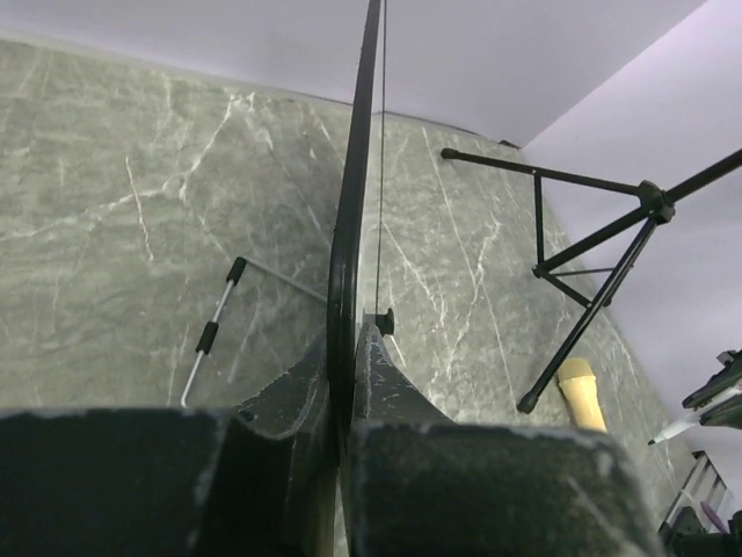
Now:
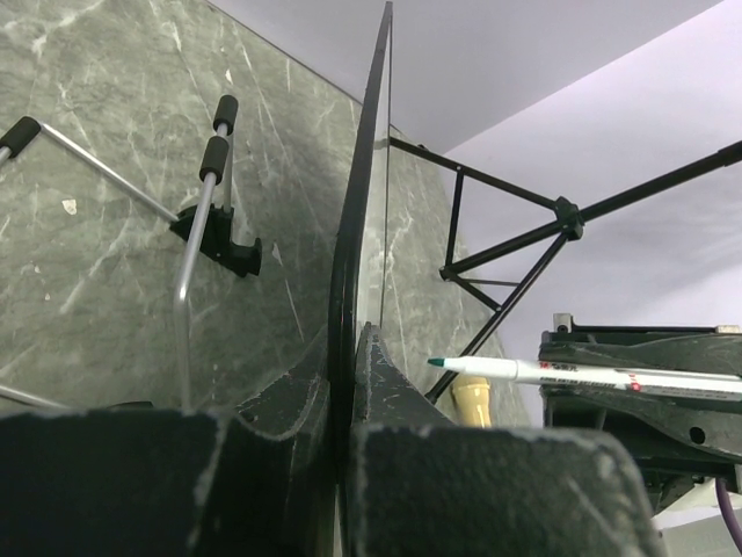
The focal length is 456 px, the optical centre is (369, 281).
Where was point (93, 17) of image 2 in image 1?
[211, 153]
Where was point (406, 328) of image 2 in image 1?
[503, 333]
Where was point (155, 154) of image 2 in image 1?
[269, 244]
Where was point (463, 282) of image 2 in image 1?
[553, 279]
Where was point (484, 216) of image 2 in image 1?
[582, 197]
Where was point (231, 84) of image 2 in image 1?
[315, 160]
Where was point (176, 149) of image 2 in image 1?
[283, 234]
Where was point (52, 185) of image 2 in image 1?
[208, 292]
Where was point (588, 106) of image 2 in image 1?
[678, 61]
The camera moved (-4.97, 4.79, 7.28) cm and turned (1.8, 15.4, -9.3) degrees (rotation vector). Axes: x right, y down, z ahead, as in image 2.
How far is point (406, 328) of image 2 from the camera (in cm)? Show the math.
Same point in image 1: (503, 333)
Lens distortion: small
With the camera's turn undone = (503, 333) rotated by (-1.8, -15.4, 9.3) degrees = (367, 356)
Parallax in x = 367 - 406 = -39 px
Pixels from centre = 367 - 369 = -2 px
Depth = (focal length · move right - pixels from centre · move ahead) / parallax = (456 · (-4.97) - (-2) · 7.28) / (-39) = (-2266.32 - (-14.56)) / (-39) = -2251.76 / (-39) = 57.7 cm
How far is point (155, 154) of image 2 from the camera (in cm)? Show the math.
Same point in image 1: (269, 244)
Lens distortion: small
With the camera's turn undone = (269, 244) rotated by (-1.8, -15.4, 9.3) degrees = (137, 228)
Parallax in y = 228 - 154 = 74 px
Pixels from centre = 228 - 281 = -53 px
Depth = (focal length · move down - pixels from centre · move ahead) / parallax = (456 · 4.79 - (-53) · 7.28) / 74 = (2184.24 - (-385.84)) / 74 = 2570.08 / 74 = 34.7 cm
